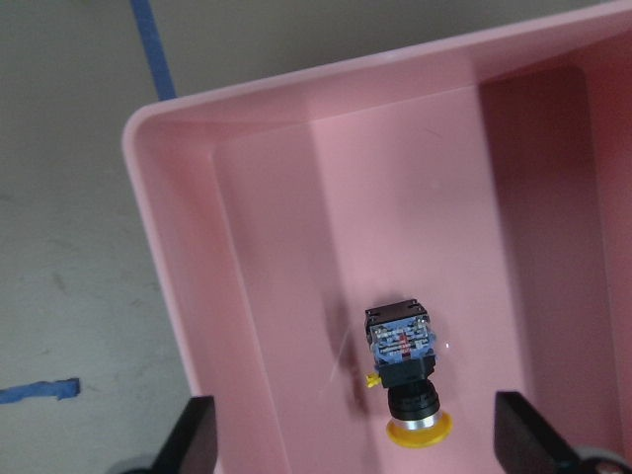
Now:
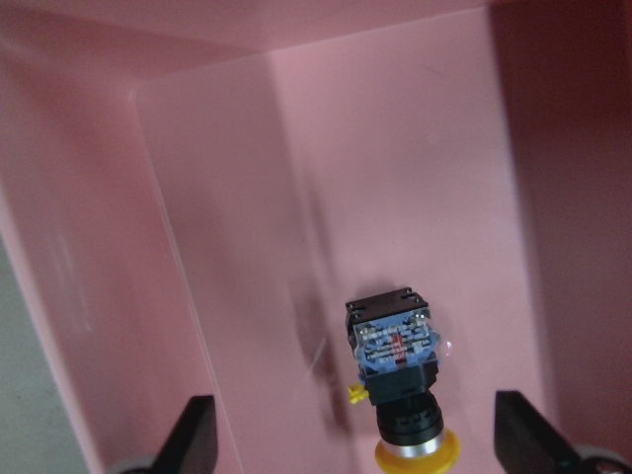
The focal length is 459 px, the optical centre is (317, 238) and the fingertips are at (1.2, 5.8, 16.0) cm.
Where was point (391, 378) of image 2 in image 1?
[398, 368]
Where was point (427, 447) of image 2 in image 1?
[425, 422]
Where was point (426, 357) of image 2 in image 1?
[425, 352]
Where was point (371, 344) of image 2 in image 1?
[383, 341]
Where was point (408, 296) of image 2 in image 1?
[413, 306]
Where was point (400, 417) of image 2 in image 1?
[405, 398]
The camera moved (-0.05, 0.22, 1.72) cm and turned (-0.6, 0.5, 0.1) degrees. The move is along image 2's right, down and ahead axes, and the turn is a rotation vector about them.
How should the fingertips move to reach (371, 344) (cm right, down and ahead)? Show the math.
In image 1: (383, 341)
Lens distortion: small
Corrected for the turn = (383, 341) rotated by (0.6, -0.5, -0.1) degrees = (379, 336)
Disparity in x = 379 - 371 = 8 px, too small to triangulate
Depth ~ 17.9 cm
Right of the camera = (x - centre x) * depth / focal length = (371 - 317) * 17.9 / 459 = 2.1 cm
Down from the camera = (y - centre y) * depth / focal length = (344 - 238) * 17.9 / 459 = 4.1 cm
Offset = (right, down, depth) - fingertips = (2.1, 4.1, 17.9) - (1.2, 5.8, 16.0) = (0.9, -1.7, 1.9) cm
Between the fingers? no
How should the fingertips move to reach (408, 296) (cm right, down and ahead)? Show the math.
In image 1: (413, 306)
Lens distortion: small
Corrected for the turn = (413, 306) rotated by (0.6, -0.5, -0.1) degrees = (409, 301)
Disparity in y = 301 - 296 = 5 px, too small to triangulate
Depth ~ 19.9 cm
Right of the camera = (x - centre x) * depth / focal length = (408 - 317) * 19.9 / 459 = 3.9 cm
Down from the camera = (y - centre y) * depth / focal length = (296 - 238) * 19.9 / 459 = 2.5 cm
Offset = (right, down, depth) - fingertips = (3.9, 2.5, 19.9) - (1.2, 5.8, 16.0) = (2.7, -3.3, 3.9) cm
Between the fingers? no
